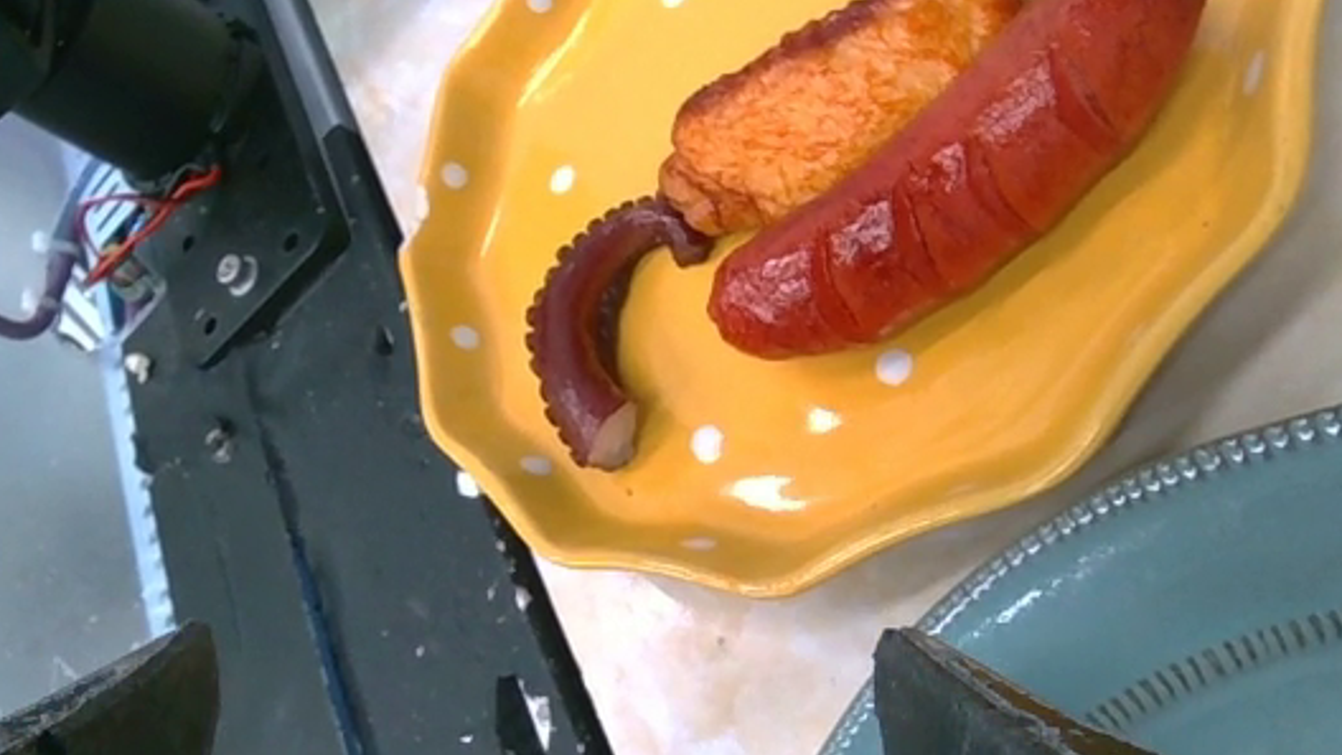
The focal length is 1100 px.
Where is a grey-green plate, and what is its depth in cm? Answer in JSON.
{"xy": [1338, 603], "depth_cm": 15.1}
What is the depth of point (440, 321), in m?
0.267
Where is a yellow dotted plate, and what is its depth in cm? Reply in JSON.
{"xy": [822, 456], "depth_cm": 21.1}
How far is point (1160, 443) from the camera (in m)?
0.183
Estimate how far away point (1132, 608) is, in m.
0.164
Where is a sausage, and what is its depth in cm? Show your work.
Position in the image: (979, 176)
Edges: (927, 106), (1039, 238)
Size in the image = sqrt((1039 - 927)**2 + (238 - 106)**2) = 173 px
Actual size ~ 2.9 cm
Distance from the camera = focal length * actual size / size in the image = 1100 * 2.9 / 173 = 18.4 cm
